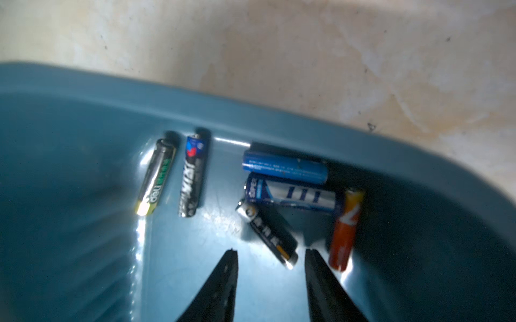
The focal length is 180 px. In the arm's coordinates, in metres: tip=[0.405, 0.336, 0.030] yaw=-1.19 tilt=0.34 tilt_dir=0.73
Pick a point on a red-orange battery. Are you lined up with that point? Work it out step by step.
Red-orange battery: at (346, 222)
Going straight down, the gripper lands at: (273, 253)
Error right in the image ≈ 0.037 m
Error up in the image ≈ 0.022 m
Image right, in the arm's axes = (cos(yaw), sin(yaw)) = (cos(-1.19), sin(-1.19)) = (0.372, -0.928)
Image up, in the arm's axes = (-sin(yaw), cos(yaw)) = (0.928, 0.372)
Move = error right × image right + error up × image up = 0.037 × (0.372, -0.928) + 0.022 × (0.928, 0.372) = (0.034, -0.026) m
New position = tip + move = (0.405, 0.336) + (0.034, -0.026) = (0.439, 0.310) m
Distance to move = √(0.034² + (-0.026)²) = 0.043 m
Lined up (within 0.02 m)? 0.043 ≥ 0.02, so no
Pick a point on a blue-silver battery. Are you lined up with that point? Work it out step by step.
Blue-silver battery: at (283, 167)
Going straight down, the gripper lands at: (273, 253)
Error right in the image ≈ 0.005 m
Error up in the image ≈ 0.048 m
Image right, in the arm's axes = (cos(yaw), sin(yaw)) = (cos(-1.19), sin(-1.19)) = (0.372, -0.928)
Image up, in the arm's axes = (-sin(yaw), cos(yaw)) = (0.928, 0.372)
Move = error right × image right + error up × image up = 0.005 × (0.372, -0.928) + 0.048 × (0.928, 0.372) = (0.046, 0.013) m
New position = tip + move = (0.405, 0.336) + (0.046, 0.013) = (0.451, 0.349) m
Distance to move = √(0.046² + 0.013²) = 0.048 m
Lined up (within 0.02 m)? 0.048 ≥ 0.02, so no
